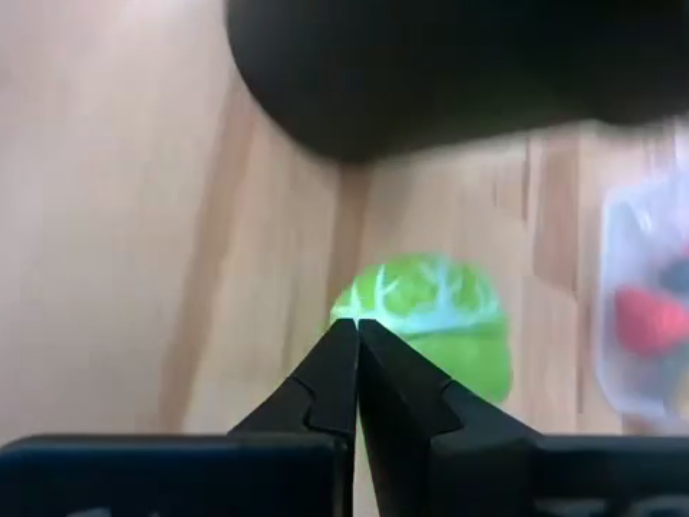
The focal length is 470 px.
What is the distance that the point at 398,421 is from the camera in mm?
72

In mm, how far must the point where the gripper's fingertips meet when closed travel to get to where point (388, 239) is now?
51

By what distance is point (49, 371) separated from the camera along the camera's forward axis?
0.09 meters

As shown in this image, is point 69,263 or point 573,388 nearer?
point 69,263

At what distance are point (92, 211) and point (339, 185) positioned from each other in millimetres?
70

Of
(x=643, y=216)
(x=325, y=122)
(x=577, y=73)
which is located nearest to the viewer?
(x=577, y=73)

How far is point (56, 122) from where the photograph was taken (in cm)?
9.8

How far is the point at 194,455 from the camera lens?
0.03m

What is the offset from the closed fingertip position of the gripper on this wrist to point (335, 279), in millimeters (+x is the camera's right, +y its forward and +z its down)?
(-8, 27, -14)

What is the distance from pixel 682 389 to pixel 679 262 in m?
0.10

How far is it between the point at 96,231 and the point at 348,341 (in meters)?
0.06

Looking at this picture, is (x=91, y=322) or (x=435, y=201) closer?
(x=91, y=322)

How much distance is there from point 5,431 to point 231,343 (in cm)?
4.9

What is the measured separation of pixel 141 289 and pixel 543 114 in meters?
0.09

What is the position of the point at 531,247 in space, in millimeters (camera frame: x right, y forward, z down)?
(80, 203, -5)

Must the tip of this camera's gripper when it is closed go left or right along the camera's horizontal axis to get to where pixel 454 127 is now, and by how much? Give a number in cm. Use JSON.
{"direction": "right", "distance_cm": 1.8}

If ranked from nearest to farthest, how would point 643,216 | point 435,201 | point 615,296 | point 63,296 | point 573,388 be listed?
point 63,296 → point 435,201 → point 573,388 → point 615,296 → point 643,216

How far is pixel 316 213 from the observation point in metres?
0.14

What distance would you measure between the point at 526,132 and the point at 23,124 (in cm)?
10.4

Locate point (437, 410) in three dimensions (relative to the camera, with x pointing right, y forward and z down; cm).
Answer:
(1.3, 6.5, 2.1)

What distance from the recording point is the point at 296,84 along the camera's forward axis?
113mm

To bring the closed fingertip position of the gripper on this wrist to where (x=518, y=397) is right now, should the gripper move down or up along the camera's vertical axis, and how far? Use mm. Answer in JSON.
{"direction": "down", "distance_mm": 33}

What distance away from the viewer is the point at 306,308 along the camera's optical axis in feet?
0.42

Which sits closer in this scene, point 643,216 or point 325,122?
point 325,122

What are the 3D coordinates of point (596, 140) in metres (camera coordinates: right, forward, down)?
(0.137, 0.259, -0.065)

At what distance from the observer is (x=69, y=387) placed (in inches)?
3.60

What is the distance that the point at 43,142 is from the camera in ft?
0.31
